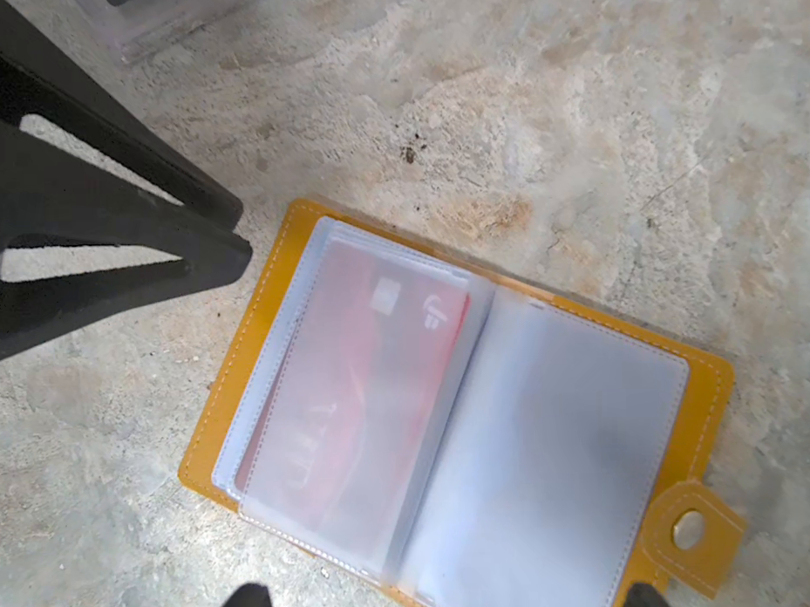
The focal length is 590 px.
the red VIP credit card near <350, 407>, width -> around 0.054 meters
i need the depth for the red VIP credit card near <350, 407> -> around 0.193 meters
